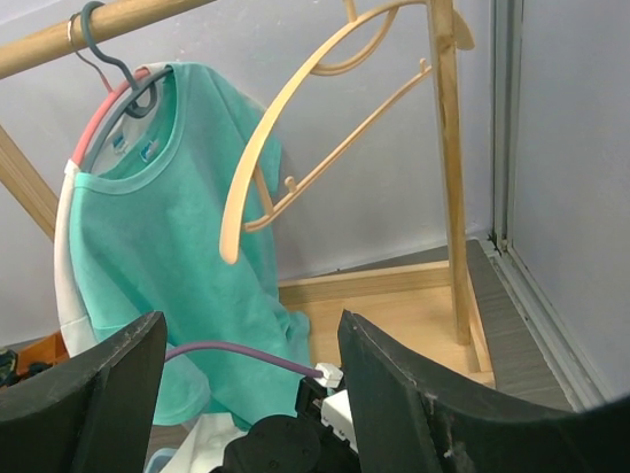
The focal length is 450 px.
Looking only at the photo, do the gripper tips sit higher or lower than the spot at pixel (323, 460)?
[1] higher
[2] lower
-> [1] higher
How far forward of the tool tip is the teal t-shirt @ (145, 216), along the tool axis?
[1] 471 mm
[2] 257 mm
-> [2] 257 mm
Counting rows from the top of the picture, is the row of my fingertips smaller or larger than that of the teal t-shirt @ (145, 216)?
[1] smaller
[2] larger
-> [2] larger
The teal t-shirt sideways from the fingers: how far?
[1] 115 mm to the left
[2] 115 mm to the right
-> [1] 115 mm to the left
